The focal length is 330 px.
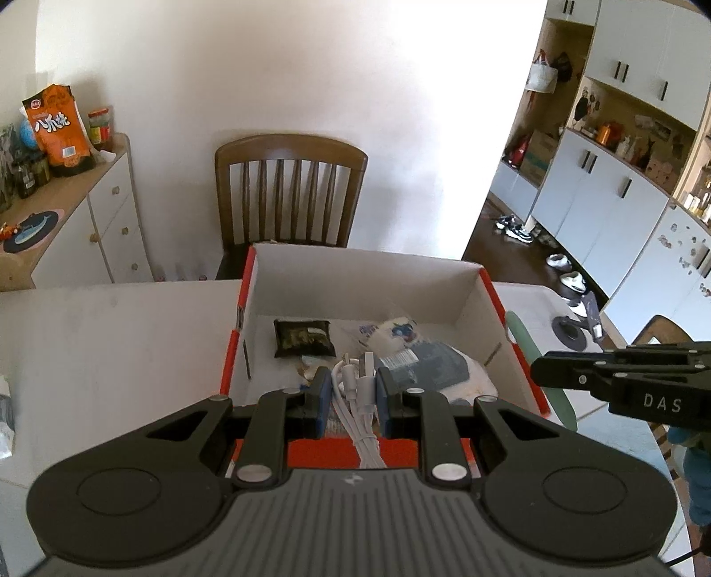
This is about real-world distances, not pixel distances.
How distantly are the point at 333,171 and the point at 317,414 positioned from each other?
0.97 m

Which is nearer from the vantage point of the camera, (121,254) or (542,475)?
(542,475)

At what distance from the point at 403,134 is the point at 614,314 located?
5.918 ft

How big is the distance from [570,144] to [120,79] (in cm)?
259.1

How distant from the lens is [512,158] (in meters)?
2.46

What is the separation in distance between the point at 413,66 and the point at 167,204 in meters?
0.89

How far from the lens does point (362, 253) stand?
36.6cm

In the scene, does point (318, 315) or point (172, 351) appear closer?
point (172, 351)

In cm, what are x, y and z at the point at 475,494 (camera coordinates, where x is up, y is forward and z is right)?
(-3.8, 5.2, 2.4)

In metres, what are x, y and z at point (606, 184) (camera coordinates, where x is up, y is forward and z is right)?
(0.723, 1.608, 1.657)

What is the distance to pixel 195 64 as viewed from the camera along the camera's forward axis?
67.2 cm

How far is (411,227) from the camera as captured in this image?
1.25 m

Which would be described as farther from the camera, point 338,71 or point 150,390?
point 338,71

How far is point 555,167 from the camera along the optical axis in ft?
6.65

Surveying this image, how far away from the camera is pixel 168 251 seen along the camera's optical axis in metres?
1.07

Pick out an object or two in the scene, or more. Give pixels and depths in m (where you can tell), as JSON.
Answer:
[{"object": "desk", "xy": [110, 328], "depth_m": 0.349}, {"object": "red-and-white cardboard box", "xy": [471, 289], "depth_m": 0.410}, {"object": "dark packet", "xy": [305, 338], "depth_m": 0.364}, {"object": "blue pouch", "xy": [427, 366], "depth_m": 0.283}, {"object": "bundled white cable", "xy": [357, 399]}]

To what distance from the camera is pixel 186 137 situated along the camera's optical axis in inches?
32.13

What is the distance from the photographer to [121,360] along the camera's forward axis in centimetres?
32.2
